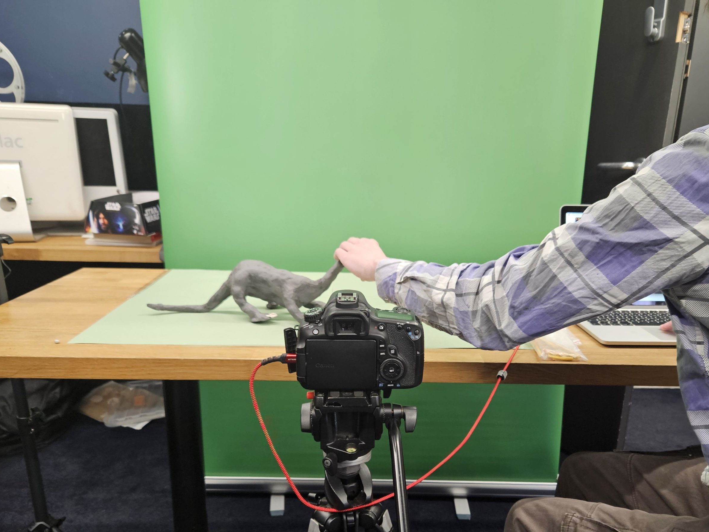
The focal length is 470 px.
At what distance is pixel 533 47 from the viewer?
1.33 meters

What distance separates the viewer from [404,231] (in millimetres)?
1472

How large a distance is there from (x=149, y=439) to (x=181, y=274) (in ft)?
3.06

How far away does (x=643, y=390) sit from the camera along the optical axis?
253 cm

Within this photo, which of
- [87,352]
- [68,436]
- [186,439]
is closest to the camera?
[87,352]

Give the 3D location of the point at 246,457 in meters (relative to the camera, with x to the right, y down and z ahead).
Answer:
(-0.38, 0.67, 1.65)

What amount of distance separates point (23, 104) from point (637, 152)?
2283mm

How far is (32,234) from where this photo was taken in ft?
5.77

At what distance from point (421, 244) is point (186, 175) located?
0.75 m

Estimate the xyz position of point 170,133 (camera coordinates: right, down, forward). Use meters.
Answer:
(-0.54, -0.39, 1.37)

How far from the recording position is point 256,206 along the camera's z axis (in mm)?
1443

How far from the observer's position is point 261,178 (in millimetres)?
1425

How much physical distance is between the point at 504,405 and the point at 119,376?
125 centimetres

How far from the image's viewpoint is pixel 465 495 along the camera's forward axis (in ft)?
5.44

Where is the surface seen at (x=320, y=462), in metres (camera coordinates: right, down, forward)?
(-0.12, 0.69, 1.65)

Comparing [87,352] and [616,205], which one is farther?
[87,352]

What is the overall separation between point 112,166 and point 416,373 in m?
1.75

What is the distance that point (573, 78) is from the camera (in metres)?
1.35

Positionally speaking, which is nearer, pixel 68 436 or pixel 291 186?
pixel 291 186

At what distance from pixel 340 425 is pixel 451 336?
395 mm

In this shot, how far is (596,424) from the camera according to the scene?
1.80m

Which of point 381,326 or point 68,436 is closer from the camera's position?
point 381,326

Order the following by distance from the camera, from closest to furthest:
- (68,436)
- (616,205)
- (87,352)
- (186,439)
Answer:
(616,205) < (87,352) < (186,439) < (68,436)
